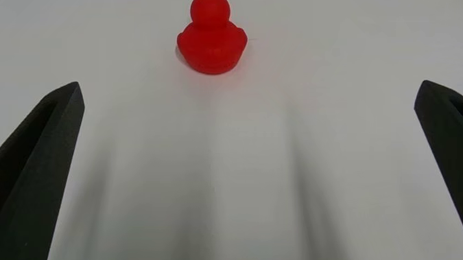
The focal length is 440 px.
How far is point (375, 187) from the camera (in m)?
0.224
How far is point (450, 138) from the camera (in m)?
0.105
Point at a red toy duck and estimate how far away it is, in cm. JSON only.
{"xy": [210, 40], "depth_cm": 27.9}
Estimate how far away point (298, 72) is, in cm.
29.4
